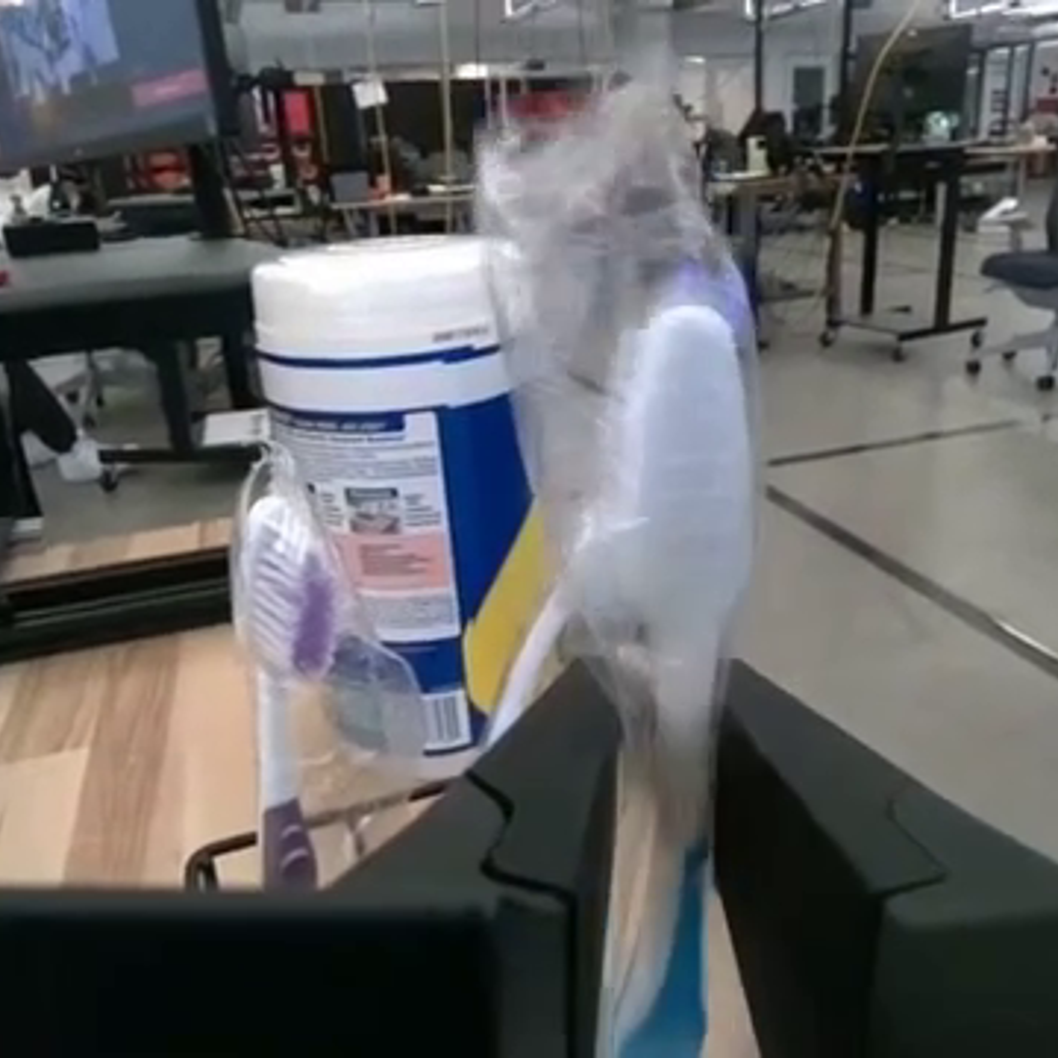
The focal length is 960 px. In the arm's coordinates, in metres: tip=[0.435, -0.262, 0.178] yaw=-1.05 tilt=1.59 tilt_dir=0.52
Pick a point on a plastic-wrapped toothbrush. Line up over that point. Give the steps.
Plastic-wrapped toothbrush: at (639, 442)
Spot straight below the gripper: (659, 693)
Error right in the image ~ -0.003 m
Error up in the image ~ -0.010 m, ignoring height (the point only appears above the landing spot because of the viewpoint)
Image right, in the arm's axes = (cos(yaw), sin(yaw)) = (cos(-1.05), sin(-1.05)) = (0.498, -0.867)
Image up, in the arm's axes = (-sin(yaw), cos(yaw)) = (0.867, 0.498)
Move = error right * image right + error up * image up = -0.003 * (0.498, -0.867) + (-0.010) * (0.867, 0.498) = (-0.010, -0.002) m
Target = tip + move = (0.435, -0.262) + (-0.010, -0.002) = (0.425, -0.264) m
Distance to move = sqrt((-0.010)**2 + (-0.002)**2) = 0.010 m
Lined up before moving (within 0.02 m)? 0.010 < 0.02, so yes
